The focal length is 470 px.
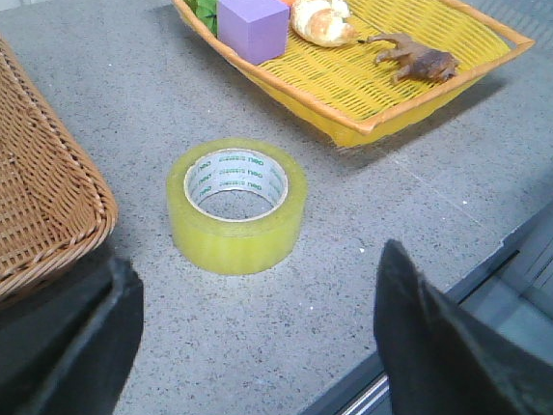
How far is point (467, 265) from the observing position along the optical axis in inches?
15.47

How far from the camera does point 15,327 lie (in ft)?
0.258

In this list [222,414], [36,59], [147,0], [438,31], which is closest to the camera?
[222,414]

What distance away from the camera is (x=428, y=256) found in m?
0.396

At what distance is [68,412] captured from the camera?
0.263 feet

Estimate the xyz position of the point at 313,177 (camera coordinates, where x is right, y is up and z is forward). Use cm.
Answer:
(3.5, 2.9, 45.0)

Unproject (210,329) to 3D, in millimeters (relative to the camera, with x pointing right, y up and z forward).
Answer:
(-47, -86, 339)

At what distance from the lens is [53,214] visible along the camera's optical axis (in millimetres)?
370

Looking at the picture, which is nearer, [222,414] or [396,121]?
[222,414]

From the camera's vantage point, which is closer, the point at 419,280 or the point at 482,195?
the point at 419,280

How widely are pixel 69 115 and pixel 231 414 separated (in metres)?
0.343

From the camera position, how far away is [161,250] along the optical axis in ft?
1.252

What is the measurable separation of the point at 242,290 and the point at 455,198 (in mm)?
220

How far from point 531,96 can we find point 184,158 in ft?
1.410

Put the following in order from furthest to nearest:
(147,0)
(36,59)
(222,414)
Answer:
(147,0) > (36,59) > (222,414)

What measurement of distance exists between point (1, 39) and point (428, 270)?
0.440 meters

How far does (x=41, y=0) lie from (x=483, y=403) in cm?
74.4

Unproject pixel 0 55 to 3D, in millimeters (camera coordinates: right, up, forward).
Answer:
(-251, 138, 425)

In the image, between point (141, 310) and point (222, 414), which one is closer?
point (141, 310)

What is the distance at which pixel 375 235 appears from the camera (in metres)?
0.408

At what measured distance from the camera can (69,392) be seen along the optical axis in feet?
0.259

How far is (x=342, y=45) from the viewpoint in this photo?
60.3 cm

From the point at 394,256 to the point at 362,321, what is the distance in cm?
25.7
